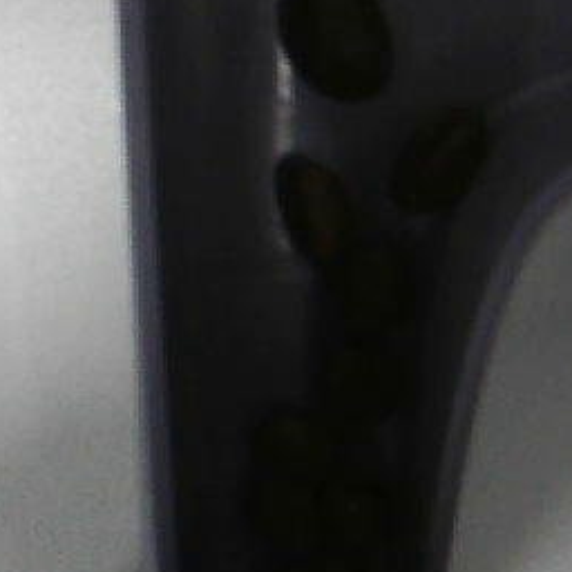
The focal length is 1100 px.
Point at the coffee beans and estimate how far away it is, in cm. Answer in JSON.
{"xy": [334, 32], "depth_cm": 10.6}
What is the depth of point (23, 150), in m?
0.112
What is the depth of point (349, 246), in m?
0.114
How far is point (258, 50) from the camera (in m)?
0.109
